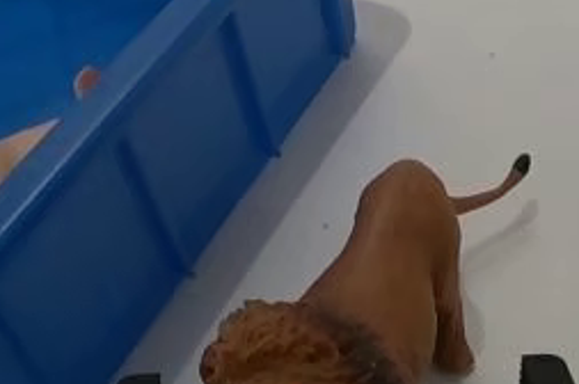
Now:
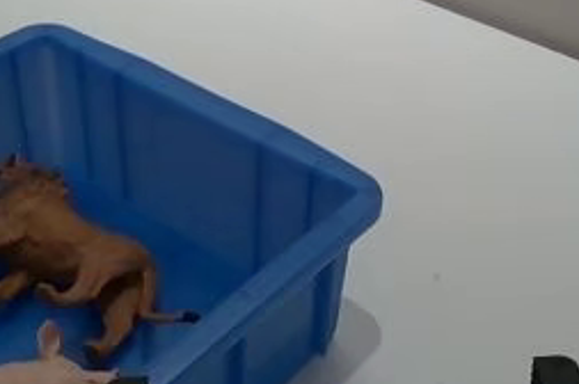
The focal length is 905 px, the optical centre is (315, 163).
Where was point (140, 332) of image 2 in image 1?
hidden
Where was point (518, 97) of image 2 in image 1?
out of view
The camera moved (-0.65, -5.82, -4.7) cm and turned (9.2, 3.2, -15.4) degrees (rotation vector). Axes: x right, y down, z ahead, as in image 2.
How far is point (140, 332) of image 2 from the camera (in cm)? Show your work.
Same point in image 1: hidden, so can't triangulate
Estimated depth ≈ 34.2 cm
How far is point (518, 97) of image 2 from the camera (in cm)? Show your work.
Same point in image 1: out of view, so can't triangulate
Estimated depth ≈ 50.5 cm
